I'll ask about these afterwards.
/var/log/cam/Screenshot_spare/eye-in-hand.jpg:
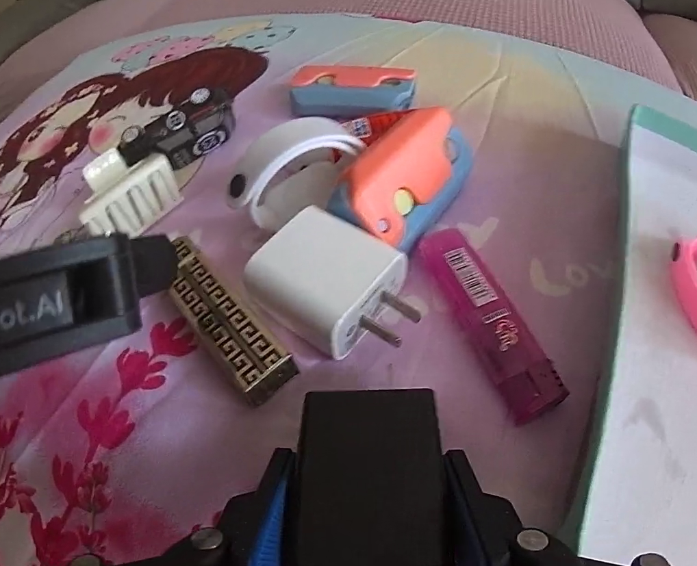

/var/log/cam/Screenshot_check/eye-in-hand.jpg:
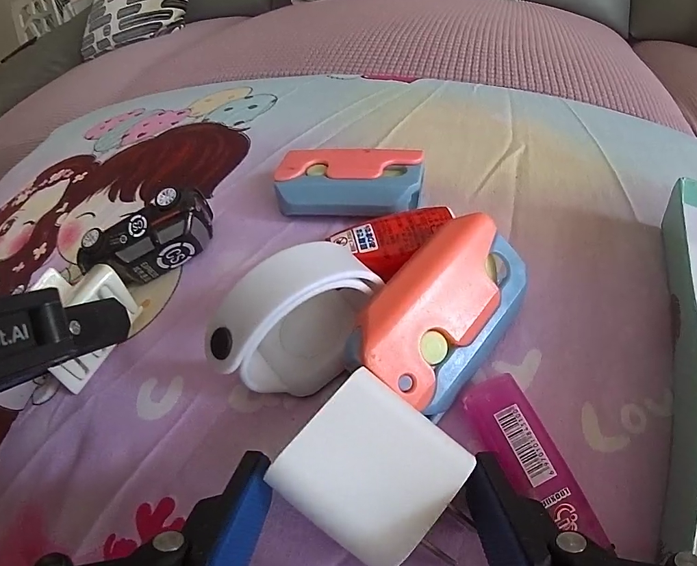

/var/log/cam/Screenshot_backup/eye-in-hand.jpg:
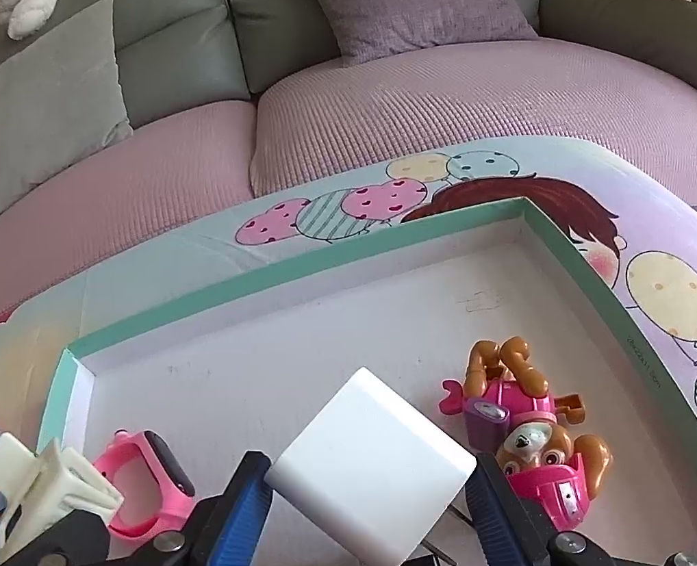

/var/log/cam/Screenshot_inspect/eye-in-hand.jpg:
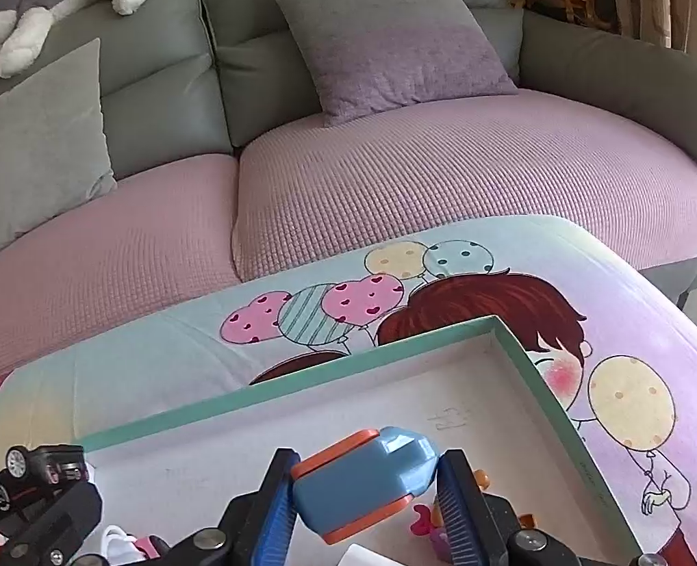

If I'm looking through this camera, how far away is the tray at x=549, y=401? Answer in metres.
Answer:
Approximately 0.194m
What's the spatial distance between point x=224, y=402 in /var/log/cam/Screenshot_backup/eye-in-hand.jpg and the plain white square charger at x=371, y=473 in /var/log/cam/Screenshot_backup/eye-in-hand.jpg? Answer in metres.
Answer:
Approximately 0.124m
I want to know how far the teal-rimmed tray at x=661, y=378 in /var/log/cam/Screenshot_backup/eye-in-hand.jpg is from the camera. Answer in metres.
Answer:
Approximately 0.132m
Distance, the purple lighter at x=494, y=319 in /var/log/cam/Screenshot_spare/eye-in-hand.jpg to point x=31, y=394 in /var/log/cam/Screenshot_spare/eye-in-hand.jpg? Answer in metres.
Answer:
Approximately 0.198m
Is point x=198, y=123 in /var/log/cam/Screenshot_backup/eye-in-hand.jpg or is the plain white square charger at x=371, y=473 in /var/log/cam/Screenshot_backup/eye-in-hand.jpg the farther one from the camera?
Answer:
Point x=198, y=123 in /var/log/cam/Screenshot_backup/eye-in-hand.jpg
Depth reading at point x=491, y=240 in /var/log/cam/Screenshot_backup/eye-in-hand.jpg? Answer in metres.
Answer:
Approximately 0.230m
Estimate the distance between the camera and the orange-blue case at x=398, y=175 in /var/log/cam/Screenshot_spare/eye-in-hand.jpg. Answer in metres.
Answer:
Approximately 0.159m
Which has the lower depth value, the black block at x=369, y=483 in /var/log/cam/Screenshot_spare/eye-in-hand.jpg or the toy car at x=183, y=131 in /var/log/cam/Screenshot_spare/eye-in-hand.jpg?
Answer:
The black block
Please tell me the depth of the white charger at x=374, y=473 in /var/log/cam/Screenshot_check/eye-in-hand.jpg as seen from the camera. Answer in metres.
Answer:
Approximately 0.096m
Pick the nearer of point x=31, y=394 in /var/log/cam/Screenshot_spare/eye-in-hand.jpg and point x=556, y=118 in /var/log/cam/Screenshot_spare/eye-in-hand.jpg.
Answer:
Point x=31, y=394 in /var/log/cam/Screenshot_spare/eye-in-hand.jpg
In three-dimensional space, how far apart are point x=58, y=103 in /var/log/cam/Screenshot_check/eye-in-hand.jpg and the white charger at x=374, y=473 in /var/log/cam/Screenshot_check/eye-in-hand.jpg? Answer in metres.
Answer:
Approximately 0.934m
